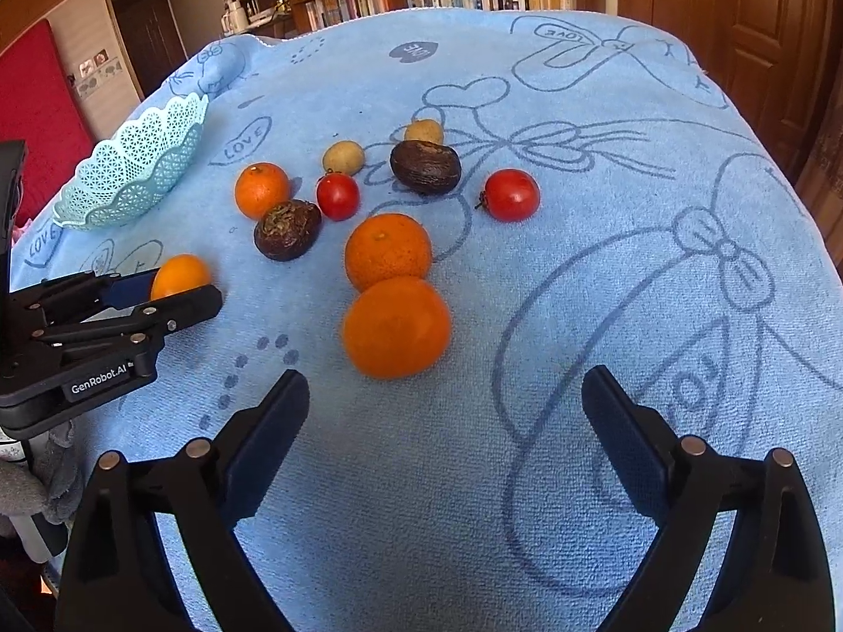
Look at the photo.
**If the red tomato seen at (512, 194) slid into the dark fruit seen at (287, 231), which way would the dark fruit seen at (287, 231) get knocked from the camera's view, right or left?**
left

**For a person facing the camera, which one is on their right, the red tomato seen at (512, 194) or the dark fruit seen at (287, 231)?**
the dark fruit

